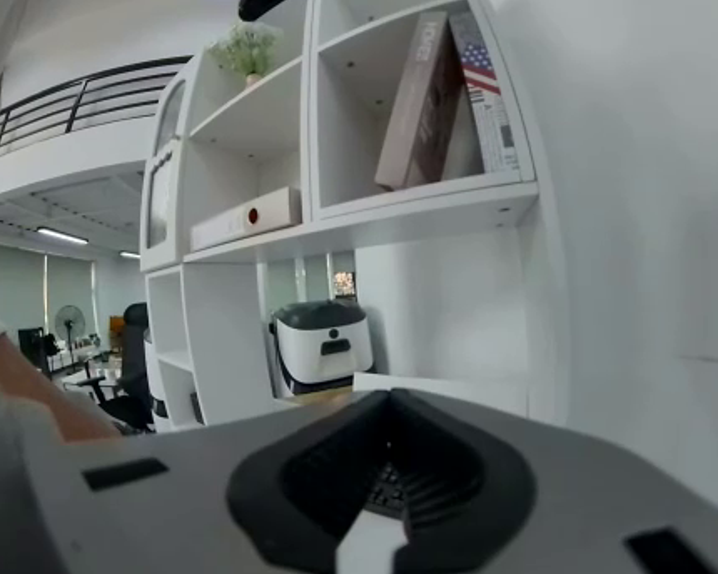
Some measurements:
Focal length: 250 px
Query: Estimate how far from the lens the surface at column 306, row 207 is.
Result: Roughly 35.0 cm.
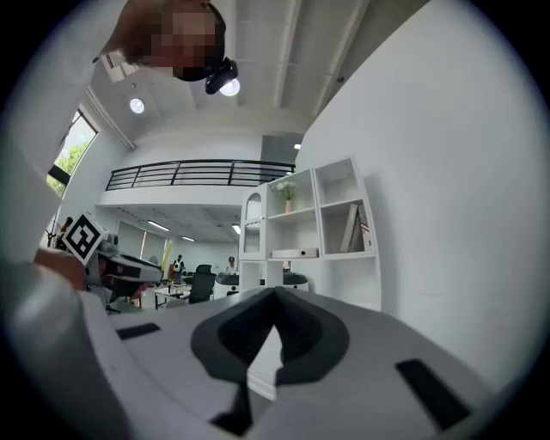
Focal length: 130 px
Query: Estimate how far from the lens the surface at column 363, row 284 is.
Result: Roughly 83.5 cm.
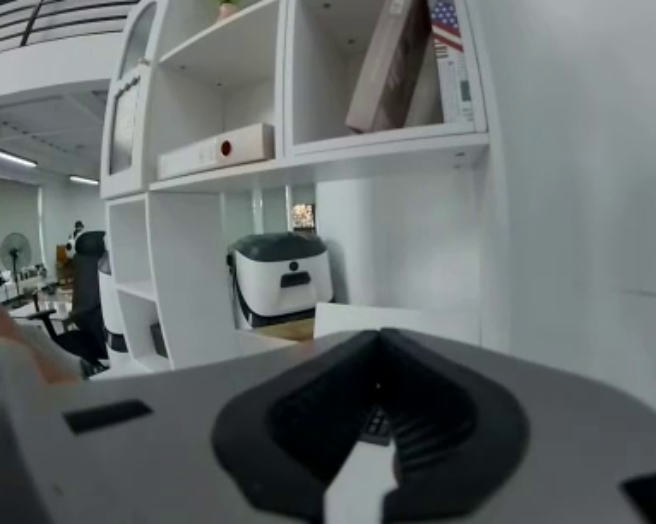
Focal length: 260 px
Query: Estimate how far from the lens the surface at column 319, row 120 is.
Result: Roughly 41.6 cm.
